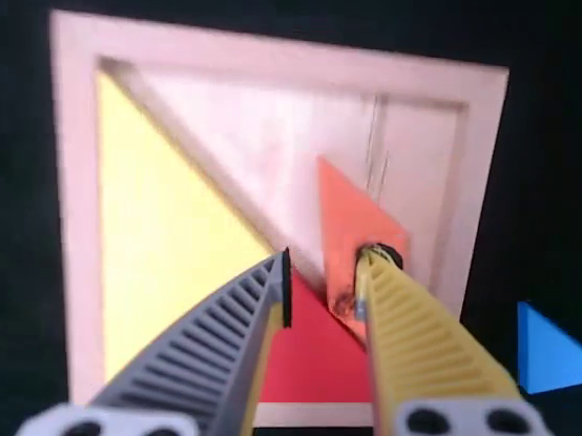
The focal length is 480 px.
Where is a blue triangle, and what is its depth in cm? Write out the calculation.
Location: (554, 353)
Opposite edges: (526, 392), (569, 335)
Apparent size = sqrt((569 - 526)^2 + (392 - 335)^2) = 71 px
Physical size ≈ 2.5 cm
Distance = focal length * physical size / apparent size = 480 * 2.5 / 71 = 16.9 cm
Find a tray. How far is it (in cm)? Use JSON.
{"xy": [275, 53], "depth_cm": 12.8}
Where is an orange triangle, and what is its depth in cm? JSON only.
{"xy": [353, 211], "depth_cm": 14.4}
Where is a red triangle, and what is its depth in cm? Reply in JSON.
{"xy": [317, 359], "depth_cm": 15.4}
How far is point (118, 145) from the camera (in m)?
0.13
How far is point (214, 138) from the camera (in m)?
0.13
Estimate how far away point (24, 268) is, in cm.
13.9
